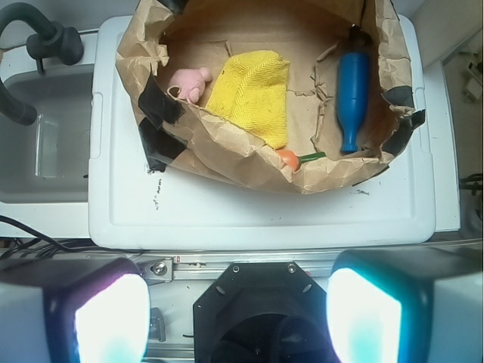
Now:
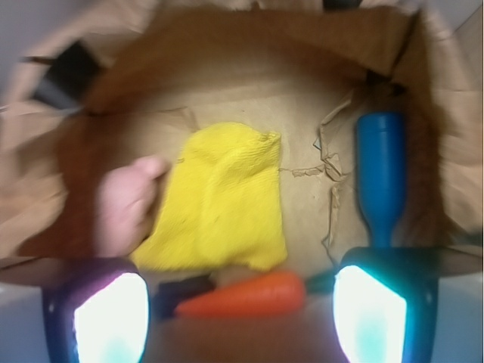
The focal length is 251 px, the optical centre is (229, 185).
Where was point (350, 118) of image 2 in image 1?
[336, 61]
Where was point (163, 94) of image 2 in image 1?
[213, 31]
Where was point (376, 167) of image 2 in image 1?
[349, 87]
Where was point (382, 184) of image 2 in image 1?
[352, 97]
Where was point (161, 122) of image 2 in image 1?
[209, 50]
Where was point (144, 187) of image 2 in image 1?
[199, 81]
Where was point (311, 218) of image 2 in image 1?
[305, 123]
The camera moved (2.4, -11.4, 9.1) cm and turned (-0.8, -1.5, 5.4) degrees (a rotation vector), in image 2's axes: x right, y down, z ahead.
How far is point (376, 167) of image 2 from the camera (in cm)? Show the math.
Match in image 1: (349, 87)
Lens distortion: small
Without the rotation = (349, 87) rotated by (0.8, 1.5, -5.4) degrees = (348, 70)
Parallax in y = 70 - 167 = -97 px
Pixels from centre = 70 - 185 = -115 px
Depth = (focal length * move down - pixels from centre * move ahead) / parallax = (251 * (-11.4) - (-115) * 9.1) / (-97) = (-2861.4 - (-1046.5)) / (-97) = -1814.9 / (-97) = 18.7 cm
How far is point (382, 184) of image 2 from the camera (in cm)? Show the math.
Match in image 1: (352, 97)
Lens distortion: small
Without the rotation = (352, 97) rotated by (0.8, 1.5, -5.4) degrees = (352, 80)
Parallax in y = 80 - 184 = -104 px
Pixels from centre = 80 - 185 = -105 px
Depth = (focal length * move down - pixels from centre * move ahead) / parallax = (251 * (-11.4) - (-105) * 9.1) / (-104) = (-2861.4 - (-955.5)) / (-104) = -1905.9 / (-104) = 18.3 cm
